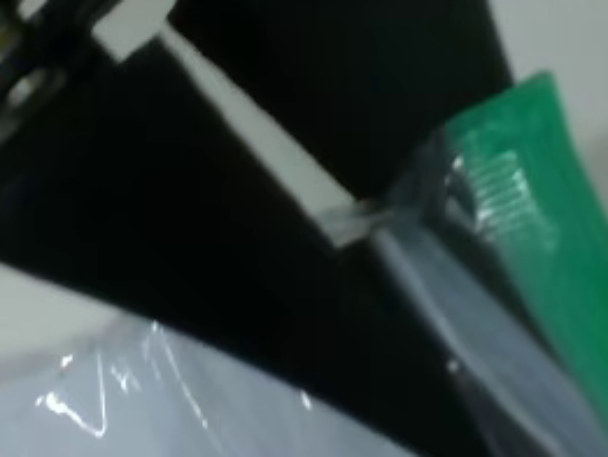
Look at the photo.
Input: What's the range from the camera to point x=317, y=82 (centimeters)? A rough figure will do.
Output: 15 cm
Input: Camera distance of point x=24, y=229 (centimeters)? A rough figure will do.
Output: 13 cm
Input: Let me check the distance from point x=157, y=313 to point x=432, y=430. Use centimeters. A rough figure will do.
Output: 3 cm
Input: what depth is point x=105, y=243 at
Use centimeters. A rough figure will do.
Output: 13 cm
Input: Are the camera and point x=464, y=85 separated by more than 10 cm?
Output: Yes
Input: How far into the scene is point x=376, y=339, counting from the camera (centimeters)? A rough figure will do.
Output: 14 cm
